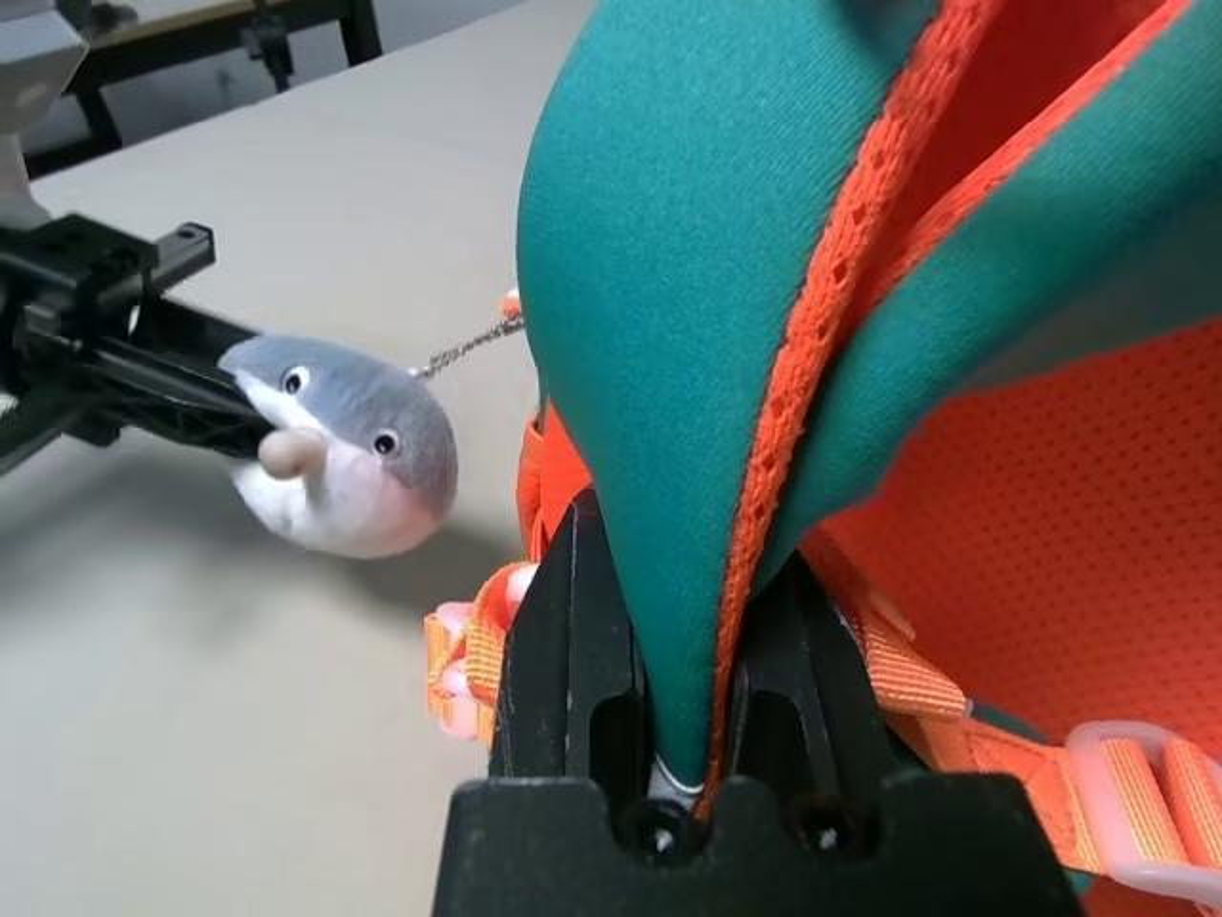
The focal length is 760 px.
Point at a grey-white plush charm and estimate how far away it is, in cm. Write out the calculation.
Position in the image: (354, 476)
Endpoints: (329, 345), (357, 557)
Size in pixels = √((357 - 329)² + (557 - 345)²) = 214 px
True size ≈ 6.6 cm
Depth = focal length × true size / size in pixels = 760 × 6.6 / 214 = 23.4 cm
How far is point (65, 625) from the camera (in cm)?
29.5
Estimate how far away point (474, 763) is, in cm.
24.7
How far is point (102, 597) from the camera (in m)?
0.31
